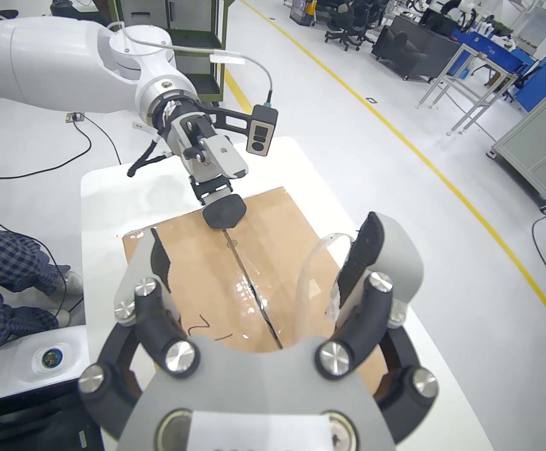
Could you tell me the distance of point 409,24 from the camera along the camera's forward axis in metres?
2.711

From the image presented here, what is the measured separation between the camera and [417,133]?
213.6 cm

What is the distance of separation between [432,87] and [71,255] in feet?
12.801

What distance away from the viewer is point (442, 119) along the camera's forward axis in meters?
2.488

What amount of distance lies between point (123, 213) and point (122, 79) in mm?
291

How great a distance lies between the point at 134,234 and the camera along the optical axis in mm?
255

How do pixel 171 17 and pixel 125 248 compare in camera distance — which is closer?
pixel 125 248

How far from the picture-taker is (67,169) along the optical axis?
43.11 inches

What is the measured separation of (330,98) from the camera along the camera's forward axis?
2.184 metres

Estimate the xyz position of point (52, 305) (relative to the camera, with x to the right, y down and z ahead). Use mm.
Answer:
(-819, 346, 733)

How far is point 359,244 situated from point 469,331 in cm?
166.7

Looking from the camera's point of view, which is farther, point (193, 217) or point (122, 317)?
point (193, 217)

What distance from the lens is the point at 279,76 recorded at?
2.262 m

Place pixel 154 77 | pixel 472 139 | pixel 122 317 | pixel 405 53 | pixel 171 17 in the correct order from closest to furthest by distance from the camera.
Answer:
pixel 122 317, pixel 154 77, pixel 171 17, pixel 472 139, pixel 405 53

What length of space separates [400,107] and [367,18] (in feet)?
6.798

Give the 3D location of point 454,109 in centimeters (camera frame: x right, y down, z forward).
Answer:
(292.0, -163.0, 278.6)

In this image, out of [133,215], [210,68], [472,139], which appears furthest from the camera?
[472,139]

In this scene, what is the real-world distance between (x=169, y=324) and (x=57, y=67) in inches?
11.57

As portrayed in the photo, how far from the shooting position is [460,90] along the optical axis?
210.3 centimetres

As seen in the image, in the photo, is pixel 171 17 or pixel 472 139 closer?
pixel 171 17

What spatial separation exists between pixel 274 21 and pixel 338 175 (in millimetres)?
3810

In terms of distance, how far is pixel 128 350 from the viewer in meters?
0.070

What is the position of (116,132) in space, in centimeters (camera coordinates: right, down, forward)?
(-96.8, -55.2, 130.3)
